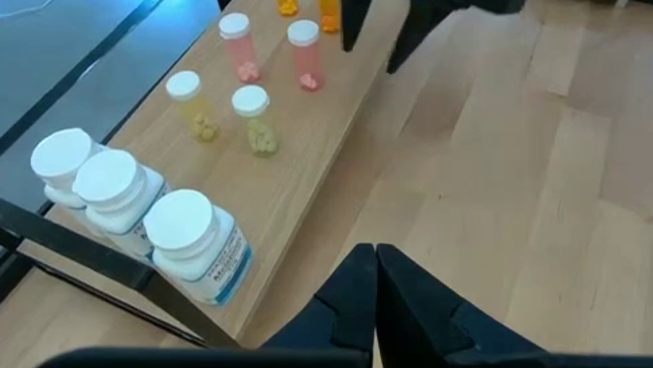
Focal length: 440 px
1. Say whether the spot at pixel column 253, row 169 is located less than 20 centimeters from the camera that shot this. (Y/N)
N.
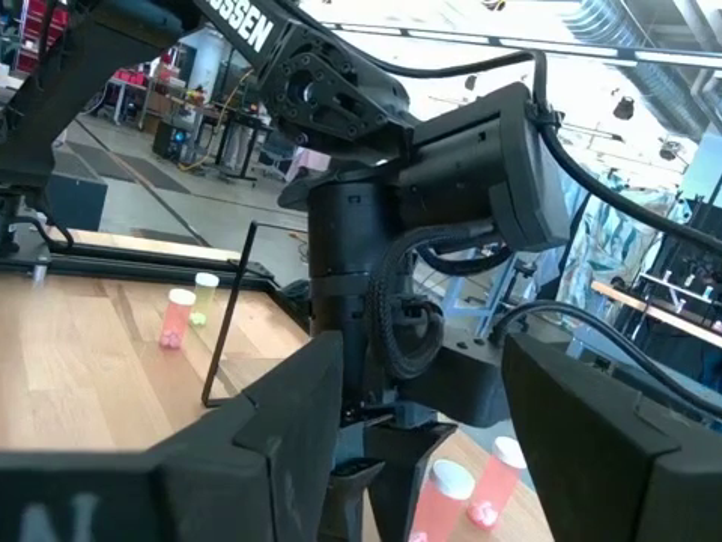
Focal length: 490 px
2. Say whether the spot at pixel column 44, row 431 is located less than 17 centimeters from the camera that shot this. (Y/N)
N.
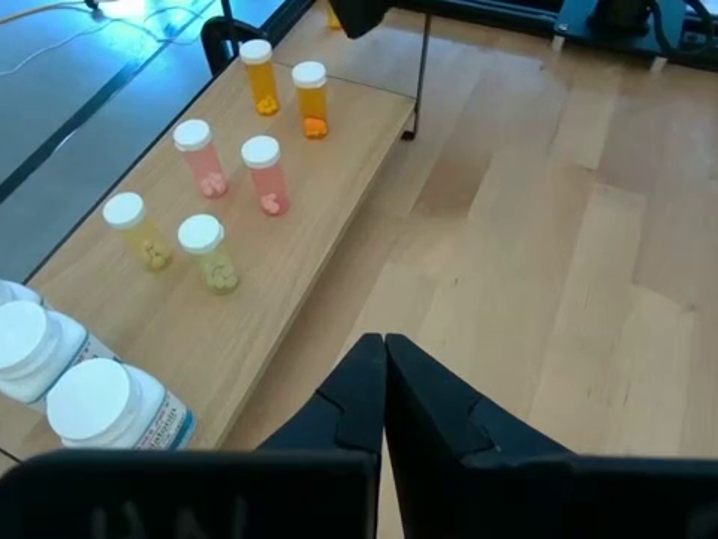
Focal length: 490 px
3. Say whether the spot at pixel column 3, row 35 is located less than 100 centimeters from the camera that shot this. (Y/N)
N.
